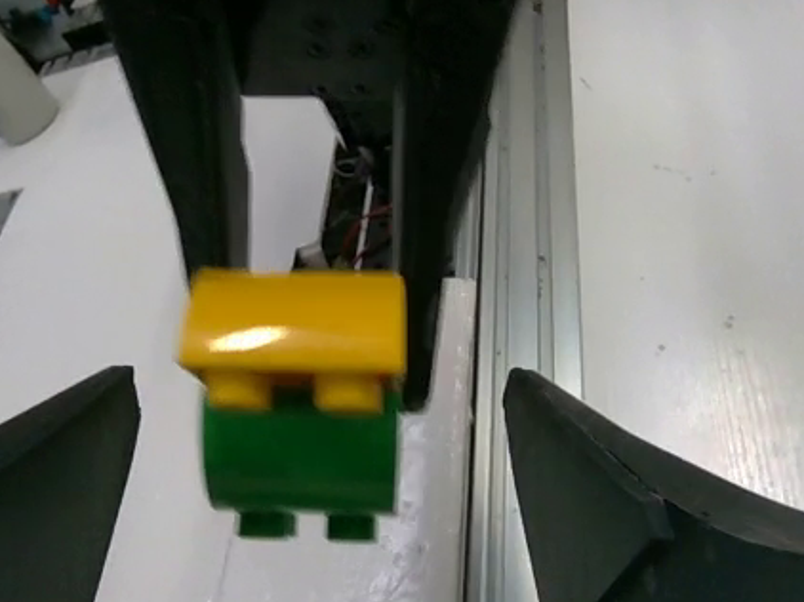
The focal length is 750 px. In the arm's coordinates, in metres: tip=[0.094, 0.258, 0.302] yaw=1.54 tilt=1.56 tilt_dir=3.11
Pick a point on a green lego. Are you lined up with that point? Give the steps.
Green lego: pixel (286, 460)
Where the gripper would land, going straight down: (318, 384)
Offset right in the image ≈ 0.003 m
Offset up in the image ≈ -0.025 m
Image right, in the arm's axes = (cos(yaw), sin(yaw)) = (cos(1.54), sin(1.54)) = (0.031, 1.000)
Image up, in the arm's axes = (-sin(yaw), cos(yaw)) = (-1.000, 0.031)
Move = offset right * image right + offset up * image up = 0.003 * (0.031, 1.000) + (-0.025) * (-1.000, 0.031) = (0.025, 0.002) m
New position = tip + move = (0.094, 0.258) + (0.025, 0.002) = (0.119, 0.260) m
Distance to move = sqrt(0.025^2 + 0.002^2) = 0.025 m
Lined up (within 0.02 m)? 0.025 >= 0.02, so no
